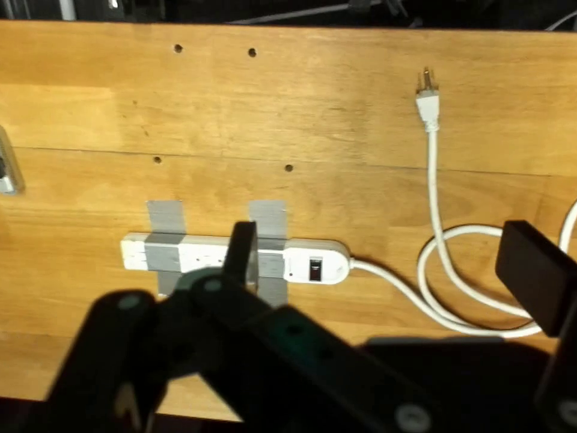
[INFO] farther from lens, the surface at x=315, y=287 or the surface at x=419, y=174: the surface at x=315, y=287
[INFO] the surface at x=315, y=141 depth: 50.2 cm
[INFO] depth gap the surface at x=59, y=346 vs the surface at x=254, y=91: 22.9 cm
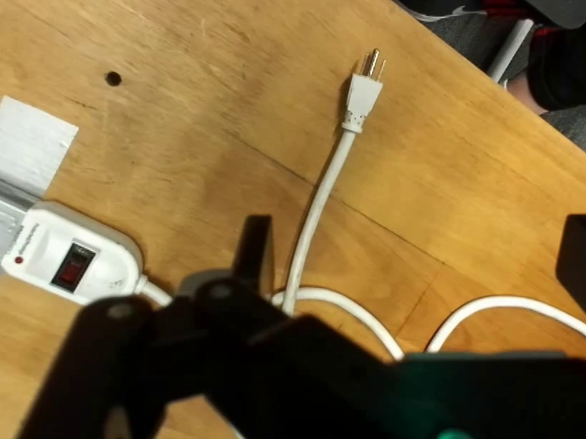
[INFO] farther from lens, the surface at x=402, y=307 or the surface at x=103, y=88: the surface at x=402, y=307
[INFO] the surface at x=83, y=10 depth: 35.2 cm
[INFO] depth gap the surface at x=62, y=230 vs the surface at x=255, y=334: 26.0 cm
